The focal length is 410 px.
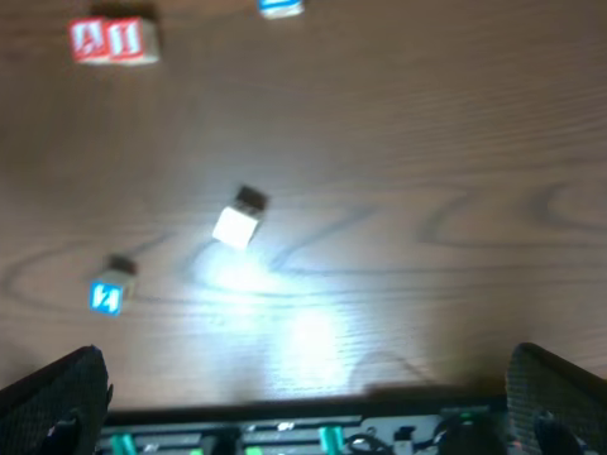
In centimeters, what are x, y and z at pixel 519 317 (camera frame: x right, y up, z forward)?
(20.3, -8.5, 38.6)

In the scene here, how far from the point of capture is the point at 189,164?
38.1 centimetres

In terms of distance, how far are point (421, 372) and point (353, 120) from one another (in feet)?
0.841

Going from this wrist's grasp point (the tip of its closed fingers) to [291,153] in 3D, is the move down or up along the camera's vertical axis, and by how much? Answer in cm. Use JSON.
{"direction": "up", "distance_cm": 10.1}

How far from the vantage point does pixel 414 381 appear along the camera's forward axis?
1.365 feet

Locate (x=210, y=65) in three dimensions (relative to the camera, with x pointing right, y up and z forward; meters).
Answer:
(-0.081, 0.141, 0.355)

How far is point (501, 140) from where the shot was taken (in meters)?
0.345

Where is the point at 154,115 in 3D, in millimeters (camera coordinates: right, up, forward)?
(-135, 102, 372)

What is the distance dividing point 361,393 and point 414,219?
193 millimetres

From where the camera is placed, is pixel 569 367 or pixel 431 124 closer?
pixel 569 367

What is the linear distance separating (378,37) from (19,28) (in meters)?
0.320

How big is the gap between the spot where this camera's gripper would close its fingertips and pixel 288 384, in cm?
36.4

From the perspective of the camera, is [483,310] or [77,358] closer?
[77,358]

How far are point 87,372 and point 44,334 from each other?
44.5 cm

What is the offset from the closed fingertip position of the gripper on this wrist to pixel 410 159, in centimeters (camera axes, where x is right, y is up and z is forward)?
(9.4, 9.3, 26.3)

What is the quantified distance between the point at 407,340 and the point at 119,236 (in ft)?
0.999

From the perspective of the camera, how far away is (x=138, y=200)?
0.396 metres

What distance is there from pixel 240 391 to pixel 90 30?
1.217 feet

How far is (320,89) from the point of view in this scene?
350mm

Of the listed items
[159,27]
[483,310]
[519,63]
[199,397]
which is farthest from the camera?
[199,397]

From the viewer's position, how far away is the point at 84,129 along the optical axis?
38.3 centimetres

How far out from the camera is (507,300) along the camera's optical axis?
382 mm

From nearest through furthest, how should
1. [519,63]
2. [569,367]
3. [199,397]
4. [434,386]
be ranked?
1. [569,367]
2. [519,63]
3. [434,386]
4. [199,397]

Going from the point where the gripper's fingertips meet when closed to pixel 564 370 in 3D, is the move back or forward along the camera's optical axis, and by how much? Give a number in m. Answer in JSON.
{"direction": "back", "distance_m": 0.017}

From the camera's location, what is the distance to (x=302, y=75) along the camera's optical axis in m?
0.349

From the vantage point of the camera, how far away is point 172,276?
414mm

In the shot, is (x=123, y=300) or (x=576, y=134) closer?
(x=576, y=134)
